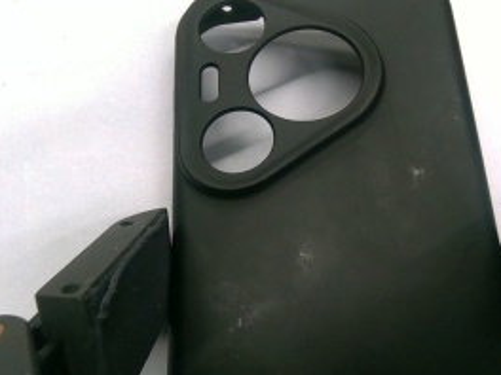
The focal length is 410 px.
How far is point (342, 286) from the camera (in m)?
0.088
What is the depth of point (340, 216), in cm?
9.1
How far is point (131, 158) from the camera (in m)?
0.113
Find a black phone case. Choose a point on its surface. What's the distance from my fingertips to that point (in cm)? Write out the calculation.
Where the fingertips would meet: pixel (329, 234), depth ≈ 11.2 cm
Black phone case: pixel (346, 355), depth ≈ 8.4 cm
Forward = object depth − fingertip depth = 8.4 − 11.2 = -2.8 cm
Right of the fingertips ≈ 0.1 cm
Down from the fingertips ≈ 2.4 cm
Distance = √(forward² + right² + down²) = √((-2.8)² + 0.1² + 2.4²) = 3.7 cm
